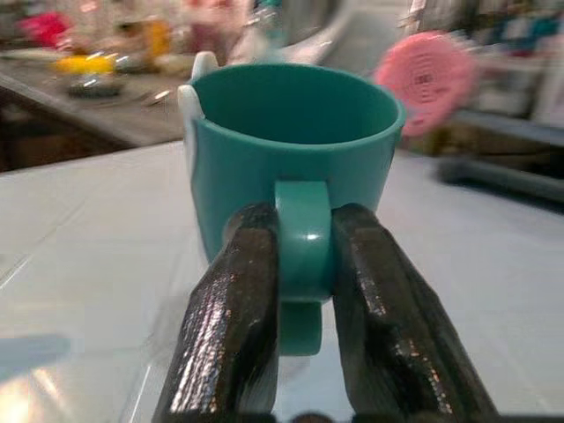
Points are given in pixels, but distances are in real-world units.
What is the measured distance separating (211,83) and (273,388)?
0.402 ft

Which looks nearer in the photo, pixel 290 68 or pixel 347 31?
pixel 290 68

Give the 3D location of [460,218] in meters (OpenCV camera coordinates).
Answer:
(0.204, 0.013, 0.402)

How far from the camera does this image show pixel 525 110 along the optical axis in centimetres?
50.5

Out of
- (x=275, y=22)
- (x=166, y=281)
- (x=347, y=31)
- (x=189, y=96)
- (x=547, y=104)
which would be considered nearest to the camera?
(x=189, y=96)

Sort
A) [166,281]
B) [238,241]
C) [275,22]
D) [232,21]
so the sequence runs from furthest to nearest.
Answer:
[232,21]
[275,22]
[166,281]
[238,241]

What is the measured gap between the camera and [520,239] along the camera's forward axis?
368mm

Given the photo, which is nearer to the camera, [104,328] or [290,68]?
[290,68]

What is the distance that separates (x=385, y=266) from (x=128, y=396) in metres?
0.168

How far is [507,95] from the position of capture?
51.3 cm

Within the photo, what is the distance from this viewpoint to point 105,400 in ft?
0.567

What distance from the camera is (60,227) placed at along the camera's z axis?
306 mm

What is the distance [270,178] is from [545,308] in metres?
0.281

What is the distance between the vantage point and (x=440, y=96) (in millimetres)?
517

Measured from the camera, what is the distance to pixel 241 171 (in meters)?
0.105

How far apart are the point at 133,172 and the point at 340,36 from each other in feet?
1.997

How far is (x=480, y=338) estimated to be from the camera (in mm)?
237

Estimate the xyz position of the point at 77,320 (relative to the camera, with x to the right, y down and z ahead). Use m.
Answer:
(-0.124, 0.070, 0.216)

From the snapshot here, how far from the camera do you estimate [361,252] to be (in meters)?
0.070

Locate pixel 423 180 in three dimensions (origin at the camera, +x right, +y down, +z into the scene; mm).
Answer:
(203, -37, 503)

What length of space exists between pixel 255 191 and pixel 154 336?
148 mm

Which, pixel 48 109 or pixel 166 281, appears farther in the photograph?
pixel 48 109

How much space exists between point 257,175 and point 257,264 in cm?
4.2
